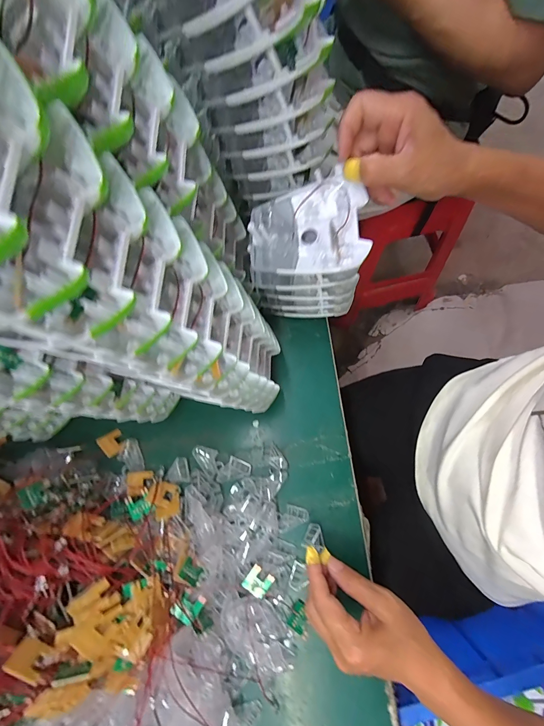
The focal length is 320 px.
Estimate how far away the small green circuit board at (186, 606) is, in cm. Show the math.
Edge pixels: (196, 591), (179, 622)
Real size ≈ 3.5 cm
Size in the image = √((196 - 179)² + (622 - 591)²) = 35 px
Distance = focal length · real size / size in the image = 320 · 3.5 / 35 = 32.0 cm
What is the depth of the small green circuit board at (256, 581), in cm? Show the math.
Edge pixels: (270, 574), (253, 596)
Real size ≈ 2.9 cm
Size in the image = √((270 - 253)² + (596 - 574)²) = 28 px
Distance = focal length · real size / size in the image = 320 · 2.9 / 28 = 33.1 cm
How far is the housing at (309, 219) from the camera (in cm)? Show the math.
Edge pixels: (249, 242), (371, 242)
Real size ≈ 11.3 cm
Size in the image = 371 - 249 = 122 px
Distance = focal length · real size / size in the image = 320 · 11.3 / 122 = 29.6 cm
